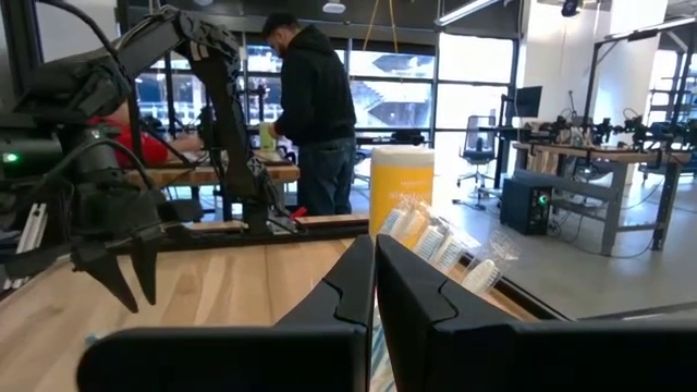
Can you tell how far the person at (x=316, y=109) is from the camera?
176 centimetres
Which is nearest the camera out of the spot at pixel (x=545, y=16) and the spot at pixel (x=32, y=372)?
the spot at pixel (x=32, y=372)
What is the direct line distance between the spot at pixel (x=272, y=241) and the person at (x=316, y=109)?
116 centimetres
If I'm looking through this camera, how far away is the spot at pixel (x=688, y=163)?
281 centimetres
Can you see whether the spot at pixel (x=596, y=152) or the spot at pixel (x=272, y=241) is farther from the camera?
the spot at pixel (x=596, y=152)
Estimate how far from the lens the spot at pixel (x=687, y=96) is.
340 centimetres
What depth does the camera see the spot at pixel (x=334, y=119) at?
179 centimetres
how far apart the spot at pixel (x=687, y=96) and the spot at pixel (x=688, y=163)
107 centimetres
